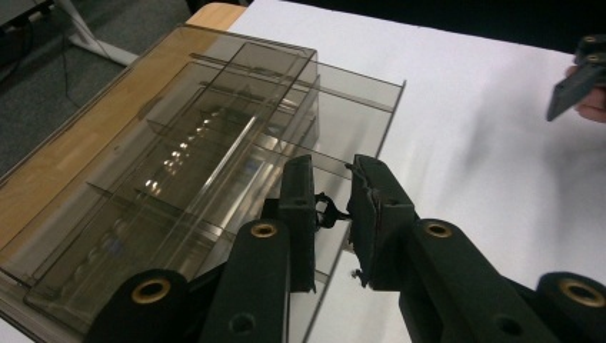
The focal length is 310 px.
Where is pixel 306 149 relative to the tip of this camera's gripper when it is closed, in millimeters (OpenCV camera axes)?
(-6, -29, 184)

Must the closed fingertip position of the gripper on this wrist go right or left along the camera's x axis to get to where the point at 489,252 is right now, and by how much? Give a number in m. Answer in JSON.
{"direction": "right", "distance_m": 0.142}

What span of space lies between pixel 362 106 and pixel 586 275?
21.7cm

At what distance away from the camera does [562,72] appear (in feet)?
1.18

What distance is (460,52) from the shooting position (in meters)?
0.39

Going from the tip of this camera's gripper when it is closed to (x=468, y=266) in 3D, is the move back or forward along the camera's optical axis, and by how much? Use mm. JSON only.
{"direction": "back", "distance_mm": 53}

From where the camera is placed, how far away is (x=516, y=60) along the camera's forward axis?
0.38 metres

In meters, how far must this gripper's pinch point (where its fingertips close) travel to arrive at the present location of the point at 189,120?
0.16

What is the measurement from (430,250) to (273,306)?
35 millimetres

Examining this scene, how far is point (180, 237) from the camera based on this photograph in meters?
0.18

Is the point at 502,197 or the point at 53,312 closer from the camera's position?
the point at 53,312

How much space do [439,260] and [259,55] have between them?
0.757 ft

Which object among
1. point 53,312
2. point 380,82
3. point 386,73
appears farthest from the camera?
point 386,73

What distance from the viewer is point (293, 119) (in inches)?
9.07

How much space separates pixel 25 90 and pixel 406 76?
178.1 centimetres

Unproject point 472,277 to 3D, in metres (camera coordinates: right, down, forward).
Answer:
(0.032, 0.020, 0.058)

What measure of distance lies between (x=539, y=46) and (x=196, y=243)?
520 mm

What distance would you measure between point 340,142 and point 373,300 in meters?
0.16

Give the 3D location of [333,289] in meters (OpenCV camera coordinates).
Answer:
(0.024, 0.092, 0.242)

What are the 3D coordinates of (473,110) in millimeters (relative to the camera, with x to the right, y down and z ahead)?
(186, -67, 336)

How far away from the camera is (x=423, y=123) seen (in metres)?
0.33

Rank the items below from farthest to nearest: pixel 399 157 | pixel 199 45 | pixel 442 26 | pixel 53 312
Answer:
pixel 442 26
pixel 399 157
pixel 199 45
pixel 53 312

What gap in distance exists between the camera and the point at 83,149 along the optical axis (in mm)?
219

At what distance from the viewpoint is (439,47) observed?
39.7cm

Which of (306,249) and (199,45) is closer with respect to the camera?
(306,249)

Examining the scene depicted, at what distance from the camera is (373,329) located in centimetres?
22.5

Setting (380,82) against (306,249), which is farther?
(380,82)
